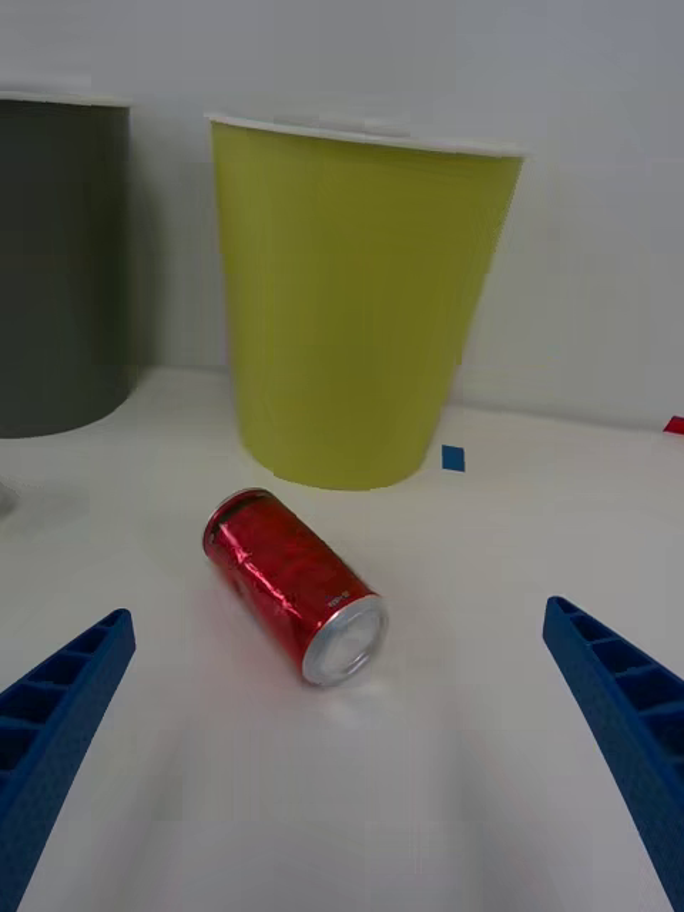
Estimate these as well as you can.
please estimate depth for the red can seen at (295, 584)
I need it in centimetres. 26.4
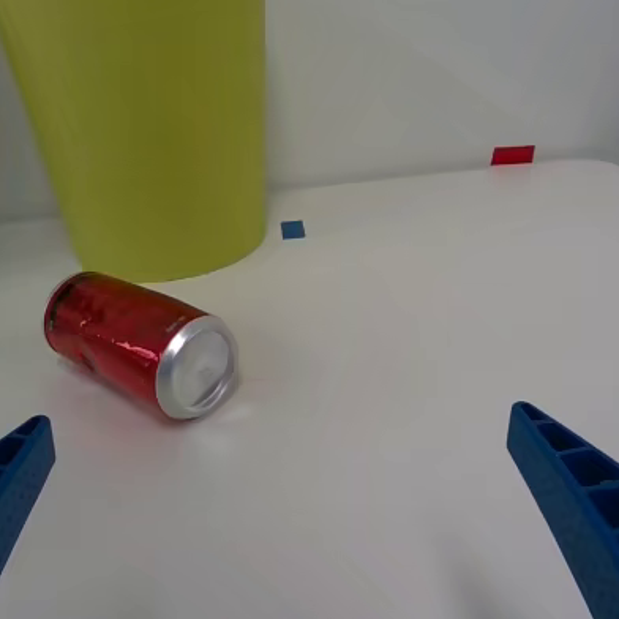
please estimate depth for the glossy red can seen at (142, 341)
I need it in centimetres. 29.4
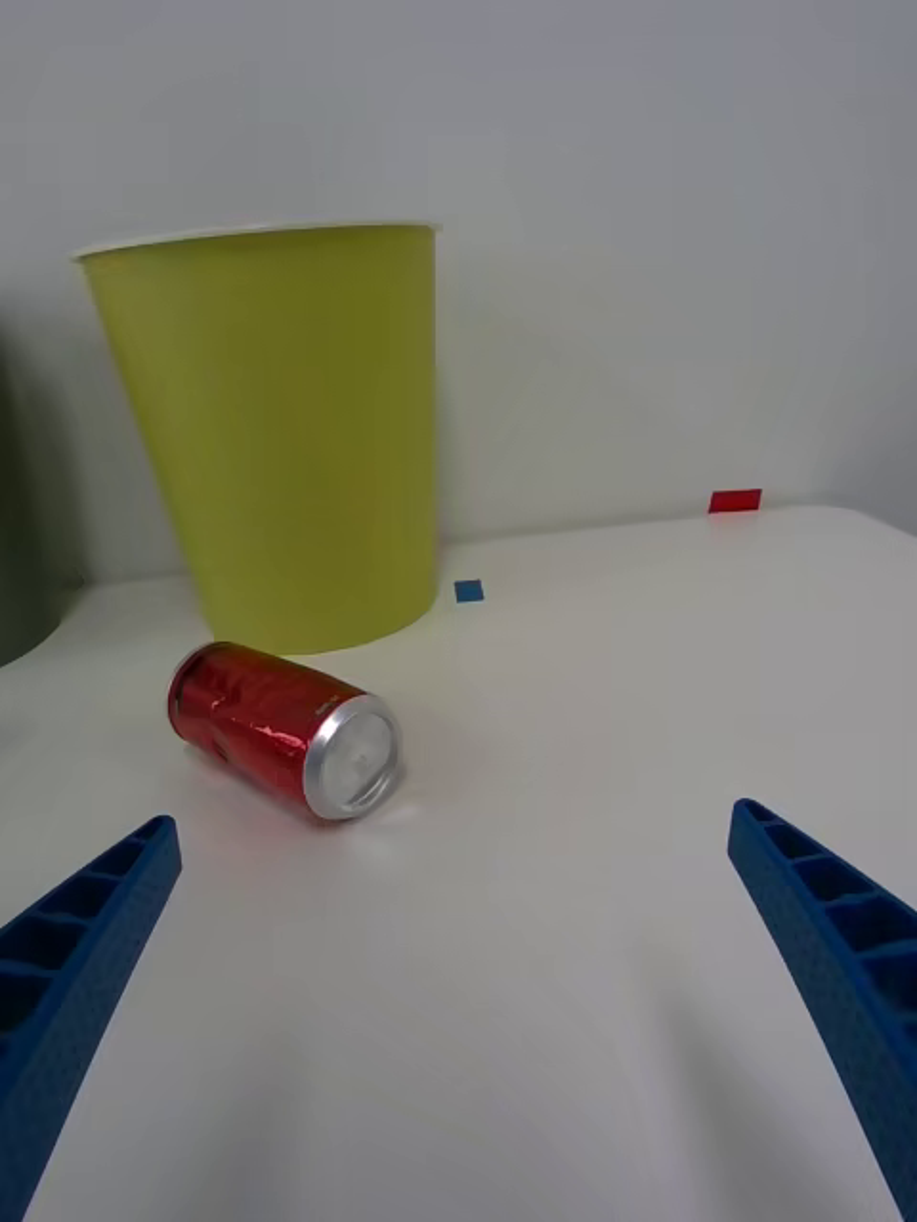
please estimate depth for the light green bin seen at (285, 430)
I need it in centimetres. 38.9
